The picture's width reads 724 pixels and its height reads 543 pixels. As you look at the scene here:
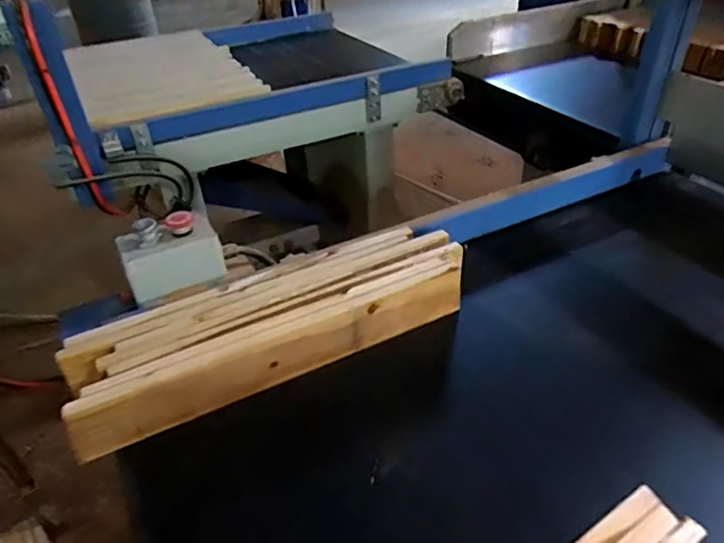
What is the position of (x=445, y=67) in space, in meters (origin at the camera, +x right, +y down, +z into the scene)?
(0.252, -0.617, 1.637)

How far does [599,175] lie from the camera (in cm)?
101.3

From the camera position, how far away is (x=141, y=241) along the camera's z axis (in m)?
0.72

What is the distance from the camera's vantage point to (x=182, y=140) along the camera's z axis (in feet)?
4.56

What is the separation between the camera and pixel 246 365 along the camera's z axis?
65.1cm

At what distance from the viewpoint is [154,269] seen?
0.72 metres

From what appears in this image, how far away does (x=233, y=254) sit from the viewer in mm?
798

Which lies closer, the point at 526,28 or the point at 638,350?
the point at 638,350

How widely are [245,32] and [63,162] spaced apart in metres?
1.14

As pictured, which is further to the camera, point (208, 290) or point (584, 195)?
point (584, 195)

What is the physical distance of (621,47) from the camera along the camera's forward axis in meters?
1.82

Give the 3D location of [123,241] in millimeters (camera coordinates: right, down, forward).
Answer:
(-323, -40, 732)

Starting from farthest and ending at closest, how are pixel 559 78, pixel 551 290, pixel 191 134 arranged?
pixel 559 78 > pixel 191 134 > pixel 551 290

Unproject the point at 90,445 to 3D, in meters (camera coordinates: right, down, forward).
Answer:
(-0.299, 0.192, 0.596)

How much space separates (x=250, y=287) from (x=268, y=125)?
2.840ft

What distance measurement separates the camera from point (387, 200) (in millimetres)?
1805

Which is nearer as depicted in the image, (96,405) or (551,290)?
(96,405)

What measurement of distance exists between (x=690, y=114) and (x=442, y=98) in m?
0.68

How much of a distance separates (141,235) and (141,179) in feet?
2.39

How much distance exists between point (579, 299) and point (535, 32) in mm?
1493

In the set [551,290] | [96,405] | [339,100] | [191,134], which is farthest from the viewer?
[339,100]

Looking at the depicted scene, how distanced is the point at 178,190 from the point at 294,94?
16.14 inches

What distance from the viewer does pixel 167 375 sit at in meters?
0.61
